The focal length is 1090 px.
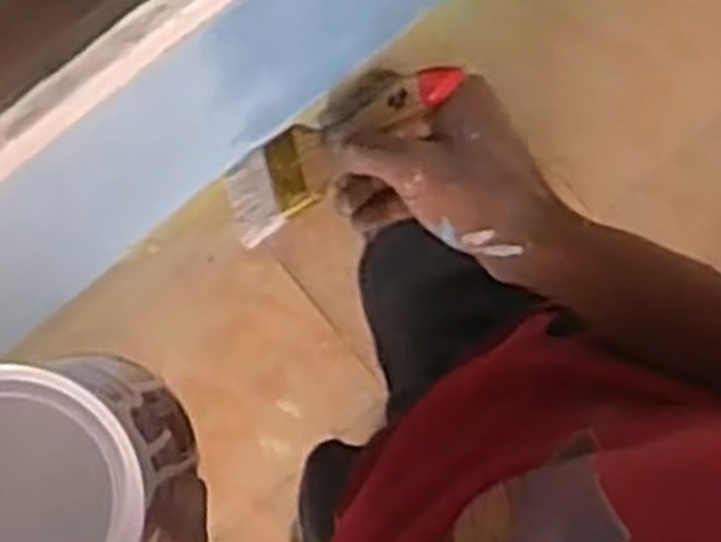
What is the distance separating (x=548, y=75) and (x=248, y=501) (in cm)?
75.9

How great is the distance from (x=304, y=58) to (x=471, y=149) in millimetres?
850

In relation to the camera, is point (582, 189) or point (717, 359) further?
point (582, 189)

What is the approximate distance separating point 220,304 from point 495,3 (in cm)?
58.5

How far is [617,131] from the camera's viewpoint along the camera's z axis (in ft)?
5.323

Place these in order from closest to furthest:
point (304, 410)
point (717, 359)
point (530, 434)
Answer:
point (717, 359) < point (530, 434) < point (304, 410)

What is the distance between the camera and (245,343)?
1542 mm

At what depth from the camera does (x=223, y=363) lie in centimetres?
154.9

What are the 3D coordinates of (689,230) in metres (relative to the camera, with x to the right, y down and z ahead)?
(0.502, -0.062, 1.639)

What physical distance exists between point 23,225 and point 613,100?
34.16 inches

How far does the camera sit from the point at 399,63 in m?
1.518

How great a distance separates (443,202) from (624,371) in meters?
0.124

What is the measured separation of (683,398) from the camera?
516mm

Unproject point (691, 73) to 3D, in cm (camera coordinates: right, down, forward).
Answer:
(49.2, -29.4, 160.0)

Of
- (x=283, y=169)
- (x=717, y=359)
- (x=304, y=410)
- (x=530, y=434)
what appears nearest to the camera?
(x=717, y=359)

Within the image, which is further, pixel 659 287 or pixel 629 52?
pixel 629 52

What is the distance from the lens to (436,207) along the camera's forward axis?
538 mm

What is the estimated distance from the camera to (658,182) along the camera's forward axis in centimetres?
163.4

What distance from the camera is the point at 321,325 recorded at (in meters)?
1.521

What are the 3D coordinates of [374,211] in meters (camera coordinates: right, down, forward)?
(0.008, -0.033, 0.607)

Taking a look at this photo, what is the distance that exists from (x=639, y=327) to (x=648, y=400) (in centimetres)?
3.7

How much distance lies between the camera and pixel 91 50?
972mm

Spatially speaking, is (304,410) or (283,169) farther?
(304,410)
